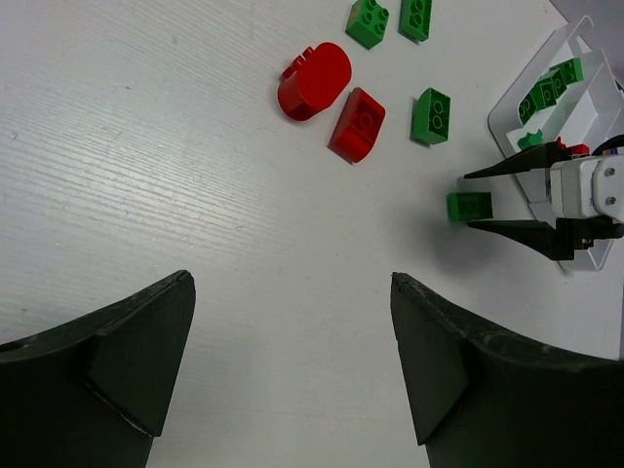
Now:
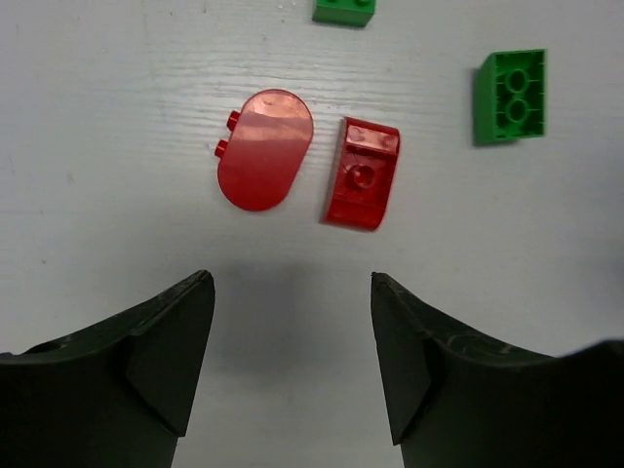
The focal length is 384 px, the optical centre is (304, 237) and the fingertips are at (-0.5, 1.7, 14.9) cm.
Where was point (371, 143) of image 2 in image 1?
[372, 104]
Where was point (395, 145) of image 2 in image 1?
[383, 111]
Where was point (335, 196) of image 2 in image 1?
[349, 125]
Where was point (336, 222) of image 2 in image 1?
[337, 148]
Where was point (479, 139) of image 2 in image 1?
[414, 135]
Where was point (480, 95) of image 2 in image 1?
[418, 110]
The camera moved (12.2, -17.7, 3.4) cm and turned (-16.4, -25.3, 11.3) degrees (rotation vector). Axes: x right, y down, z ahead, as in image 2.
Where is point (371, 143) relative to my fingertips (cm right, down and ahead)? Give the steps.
In image 1: (372, 104)
Lens distortion: small
Corrected for the turn = (372, 104) rotated by (16.4, 25.3, -11.3) degrees = (555, -123)
Shift in y = -123 - 143 = -266 px
Pixels from centre = -123 - 237 = -360 px
Depth = (focal length * move down - pixels from centre * move ahead) / shift = (384 * (-17.7) - (-360) * 3.4) / (-266) = (-6796.8 - (-1224)) / (-266) = -5572.8 / (-266) = 21.0 cm
Right of the camera = (x - centre x) * depth / focal length = (371 - 304) * 21.0 / 384 = 3.7 cm
Down from the camera = (y - centre y) * depth / focal length = (143 - 237) * 21.0 / 384 = -5.1 cm
From the fingertips = (right, down, depth) - fingertips = (3.7, -5.1, 21.0) - (-0.5, 1.7, 14.9) = (4.2, -6.8, 6.1) cm
Between the fingers? no
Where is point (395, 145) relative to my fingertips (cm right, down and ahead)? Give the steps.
In image 1: (383, 111)
Lens distortion: small
Corrected for the turn = (383, 111) rotated by (16.4, 25.3, -11.3) degrees = (575, -120)
Shift in y = -120 - 145 = -265 px
Pixels from centre = -120 - 237 = -357 px
Depth = (focal length * move down - pixels from centre * move ahead) / shift = (384 * (-17.7) - (-357) * 3.4) / (-265) = (-6796.8 - (-1213.8)) / (-265) = -5583 / (-265) = 21.1 cm
Right of the camera = (x - centre x) * depth / focal length = (395 - 304) * 21.1 / 384 = 5.0 cm
Down from the camera = (y - centre y) * depth / focal length = (145 - 237) * 21.1 / 384 = -5.1 cm
From the fingertips = (right, down, depth) - fingertips = (5.0, -5.1, 21.1) - (-0.5, 1.7, 14.9) = (5.5, -6.8, 6.2) cm
Between the fingers? no
